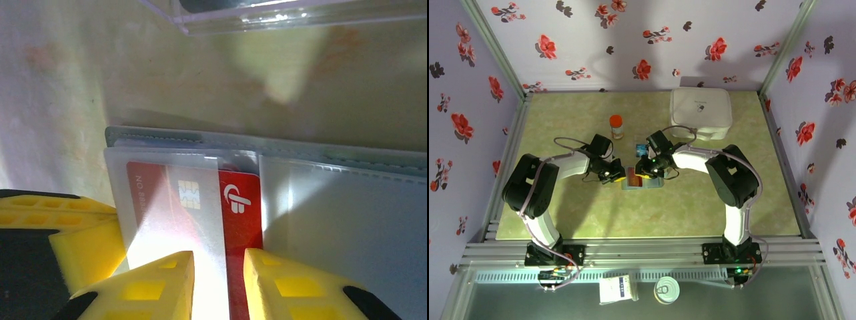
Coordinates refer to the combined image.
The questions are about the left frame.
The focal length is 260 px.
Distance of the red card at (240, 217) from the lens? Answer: Approximately 0.086 m.
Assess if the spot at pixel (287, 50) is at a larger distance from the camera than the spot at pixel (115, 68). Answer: no
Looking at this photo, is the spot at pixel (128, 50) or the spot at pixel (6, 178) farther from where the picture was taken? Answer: It would be the spot at pixel (6, 178).
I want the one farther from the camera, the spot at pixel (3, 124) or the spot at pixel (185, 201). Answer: The spot at pixel (3, 124) is further away.
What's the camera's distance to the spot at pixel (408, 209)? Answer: Roughly 0.061 m from the viewpoint.
